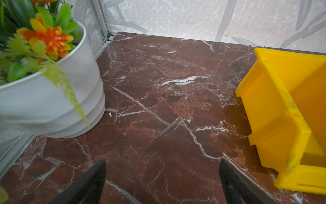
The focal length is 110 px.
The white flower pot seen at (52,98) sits 4in from the gripper's fingertips.
